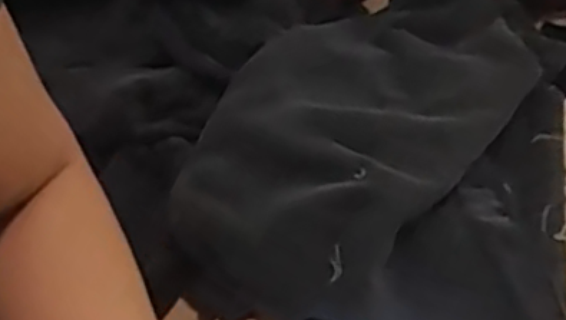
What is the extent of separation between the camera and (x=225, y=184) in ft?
1.663

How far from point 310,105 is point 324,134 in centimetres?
2.7

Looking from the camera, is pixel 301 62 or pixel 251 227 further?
pixel 301 62

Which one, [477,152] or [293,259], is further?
[477,152]

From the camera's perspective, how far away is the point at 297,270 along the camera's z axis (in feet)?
1.560

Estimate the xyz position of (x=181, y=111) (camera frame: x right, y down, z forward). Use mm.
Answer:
(-72, -34, 597)

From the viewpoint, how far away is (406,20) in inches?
25.03

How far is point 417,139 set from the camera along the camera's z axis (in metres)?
0.532

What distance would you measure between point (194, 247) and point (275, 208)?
55mm

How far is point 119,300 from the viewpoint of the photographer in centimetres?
37.5

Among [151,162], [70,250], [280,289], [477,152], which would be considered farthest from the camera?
[151,162]

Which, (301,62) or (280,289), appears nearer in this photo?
(280,289)

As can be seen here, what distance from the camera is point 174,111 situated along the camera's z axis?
0.596 m

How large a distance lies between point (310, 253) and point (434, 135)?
120mm

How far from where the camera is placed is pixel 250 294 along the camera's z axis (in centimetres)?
47.9

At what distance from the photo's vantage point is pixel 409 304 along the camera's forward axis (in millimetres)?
464

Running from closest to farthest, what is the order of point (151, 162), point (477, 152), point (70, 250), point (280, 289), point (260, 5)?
point (70, 250) < point (280, 289) < point (477, 152) < point (151, 162) < point (260, 5)

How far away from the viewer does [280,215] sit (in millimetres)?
486

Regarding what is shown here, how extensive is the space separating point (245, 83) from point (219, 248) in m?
0.122

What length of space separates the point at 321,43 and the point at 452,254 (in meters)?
0.206

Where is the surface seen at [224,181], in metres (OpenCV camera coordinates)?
(-0.035, 0.013, 0.508)

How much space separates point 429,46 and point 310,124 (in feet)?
0.468

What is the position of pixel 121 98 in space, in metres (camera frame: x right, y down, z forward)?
(-0.114, -0.044, 0.598)
